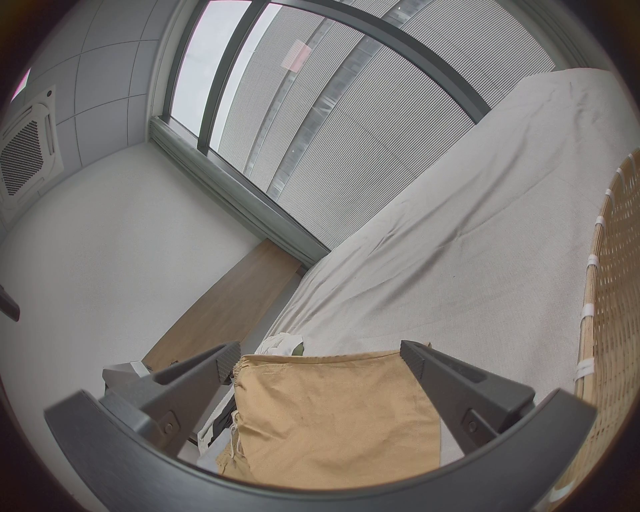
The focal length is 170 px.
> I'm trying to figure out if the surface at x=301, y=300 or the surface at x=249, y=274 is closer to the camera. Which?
The surface at x=301, y=300.
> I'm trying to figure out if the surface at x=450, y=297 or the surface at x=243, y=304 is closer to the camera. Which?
The surface at x=450, y=297.
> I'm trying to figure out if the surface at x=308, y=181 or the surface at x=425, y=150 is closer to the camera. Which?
The surface at x=425, y=150.
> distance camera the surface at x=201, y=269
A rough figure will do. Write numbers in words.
One hundred eleven centimetres.
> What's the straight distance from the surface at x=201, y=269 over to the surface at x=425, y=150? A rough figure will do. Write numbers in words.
One hundred sixty-three centimetres.
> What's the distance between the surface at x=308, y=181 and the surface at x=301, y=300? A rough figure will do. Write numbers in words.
Eighty-two centimetres.
